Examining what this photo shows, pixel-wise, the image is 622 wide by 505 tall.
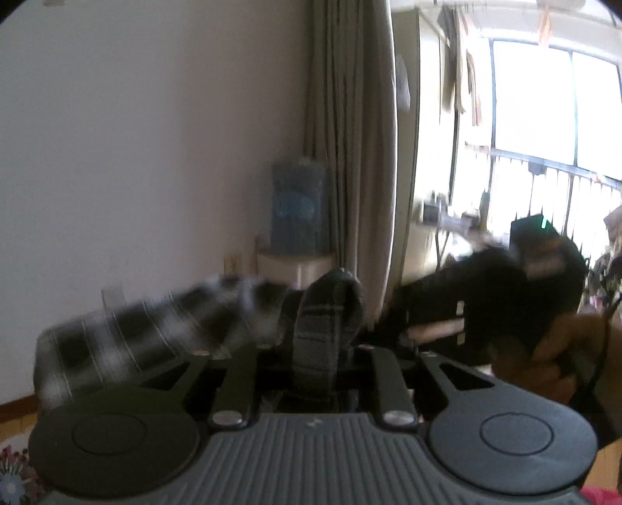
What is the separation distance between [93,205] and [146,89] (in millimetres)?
421

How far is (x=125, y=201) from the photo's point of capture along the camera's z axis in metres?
0.801

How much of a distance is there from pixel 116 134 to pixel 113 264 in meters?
0.436

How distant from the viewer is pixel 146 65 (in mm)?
677

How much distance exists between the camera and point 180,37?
2.348 ft

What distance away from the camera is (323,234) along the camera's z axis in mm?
1189

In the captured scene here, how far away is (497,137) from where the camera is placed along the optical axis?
200.7 centimetres

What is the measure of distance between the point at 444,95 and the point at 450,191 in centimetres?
67.5

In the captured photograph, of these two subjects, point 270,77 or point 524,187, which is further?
point 524,187

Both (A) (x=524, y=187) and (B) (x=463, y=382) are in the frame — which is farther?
(A) (x=524, y=187)

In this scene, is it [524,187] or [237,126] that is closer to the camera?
[237,126]

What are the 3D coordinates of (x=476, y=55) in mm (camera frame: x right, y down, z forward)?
(1223, -1570, 1467)

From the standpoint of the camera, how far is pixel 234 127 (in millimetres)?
1019

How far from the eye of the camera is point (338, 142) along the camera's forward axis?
1.126 metres

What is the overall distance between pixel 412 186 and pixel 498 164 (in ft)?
4.776

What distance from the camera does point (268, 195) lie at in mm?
1235

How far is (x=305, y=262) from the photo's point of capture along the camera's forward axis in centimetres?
115.7

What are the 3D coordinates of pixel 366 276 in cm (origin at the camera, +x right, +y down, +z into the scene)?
(24.2, 4.9, 127.5)

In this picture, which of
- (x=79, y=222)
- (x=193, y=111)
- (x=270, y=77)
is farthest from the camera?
(x=270, y=77)

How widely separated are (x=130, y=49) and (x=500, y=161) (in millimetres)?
2693

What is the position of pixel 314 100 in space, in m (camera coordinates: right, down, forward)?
(0.010, -0.745, 1.156)

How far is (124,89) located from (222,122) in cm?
41.3

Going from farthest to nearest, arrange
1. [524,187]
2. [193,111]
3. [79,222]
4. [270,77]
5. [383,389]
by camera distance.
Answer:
[524,187], [270,77], [193,111], [79,222], [383,389]
